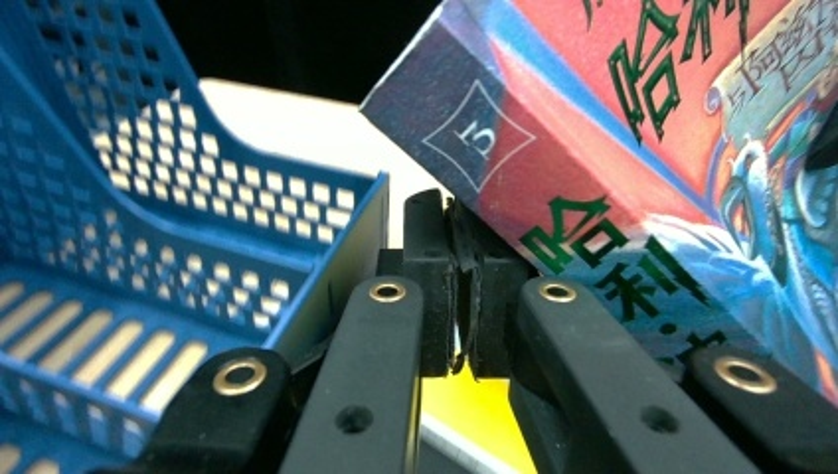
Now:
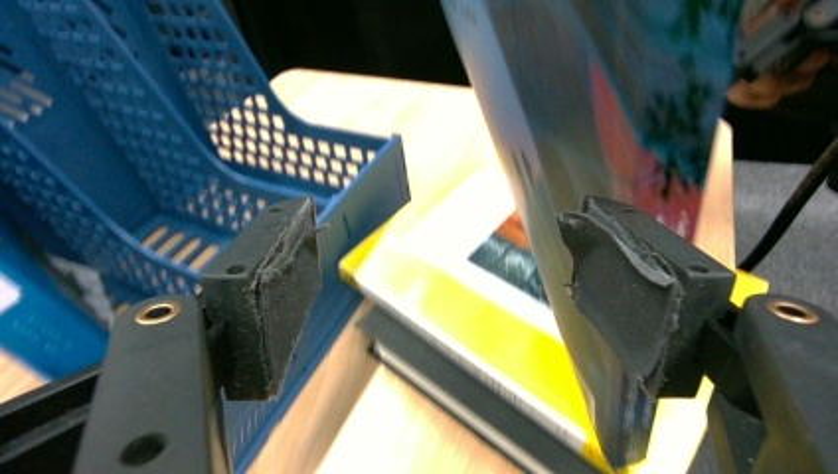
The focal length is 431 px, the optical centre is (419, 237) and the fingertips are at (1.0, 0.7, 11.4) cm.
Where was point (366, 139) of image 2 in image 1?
[342, 176]
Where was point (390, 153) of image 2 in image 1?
[377, 196]
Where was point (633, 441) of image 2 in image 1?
out of view
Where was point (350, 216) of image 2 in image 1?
[335, 282]
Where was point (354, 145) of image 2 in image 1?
[320, 181]
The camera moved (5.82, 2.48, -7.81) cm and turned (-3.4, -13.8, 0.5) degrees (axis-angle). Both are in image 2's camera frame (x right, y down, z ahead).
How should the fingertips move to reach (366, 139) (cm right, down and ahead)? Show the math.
In image 1: (342, 176)
Lens distortion: small
Corrected for the turn = (342, 176) rotated by (3.4, 13.8, -0.5) degrees = (446, 151)
Parallax in x = 446 − 366 = 80 px
Pixels from centre = 446 − 419 = 27 px
Depth = (focal length × move right − pixels from centre × move ahead) / parallax = (431 × 5.82 − 27 × (-7.81)) / 80 = (2508.42 − (-210.87)) / 80 = 2719.29 / 80 = 34.0 cm
Right of the camera = (x − centre x) × depth / focal length = (366 − 419) × 34.0 / 431 = -4.2 cm
Down from the camera = (y − centre y) × depth / focal length = (139 − 237) × 34.0 / 431 = -7.7 cm
From the fingertips = (right, down, depth) − fingertips = (-4.2, -7.7, 34.0) − (1.0, 0.7, 11.4) = (-5.2, -8.4, 22.6) cm
Would the fingertips close on that exact spot? no
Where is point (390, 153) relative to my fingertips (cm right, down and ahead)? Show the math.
In image 1: (377, 196)
Lens distortion: small
Corrected for the turn = (377, 196) rotated by (3.4, 13.8, -0.5) degrees = (481, 170)
Parallax in x = 481 − 390 = 91 px
Pixels from centre = 481 − 419 = 62 px
Depth = (focal length × move right − pixels from centre × move ahead) / parallax = (431 × 5.82 − 62 × (-7.81)) / 91 = (2508.42 − (-484.22)) / 91 = 2992.64 / 91 = 32.9 cm
Right of the camera = (x − centre x) × depth / focal length = (390 − 419) × 32.9 / 431 = -2.2 cm
Down from the camera = (y − centre y) × depth / focal length = (153 − 237) × 32.9 / 431 = -6.4 cm
From the fingertips = (right, down, depth) − fingertips = (-2.2, -6.4, 32.9) − (1.0, 0.7, 11.4) = (-3.2, -7.1, 21.5) cm
Would the fingertips close on that exact spot? no
